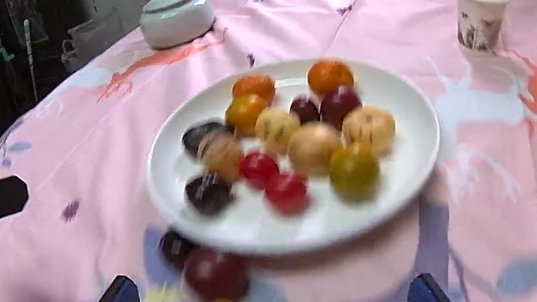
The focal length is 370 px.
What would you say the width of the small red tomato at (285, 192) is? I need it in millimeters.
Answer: 30 millimeters.
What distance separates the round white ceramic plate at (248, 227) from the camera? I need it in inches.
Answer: 11 inches.
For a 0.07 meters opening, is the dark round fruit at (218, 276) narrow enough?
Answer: Yes.
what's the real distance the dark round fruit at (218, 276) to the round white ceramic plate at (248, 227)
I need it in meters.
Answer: 0.06 meters.
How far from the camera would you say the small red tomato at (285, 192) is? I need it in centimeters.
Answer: 27 centimeters.
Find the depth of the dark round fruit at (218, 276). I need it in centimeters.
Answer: 22 centimeters.
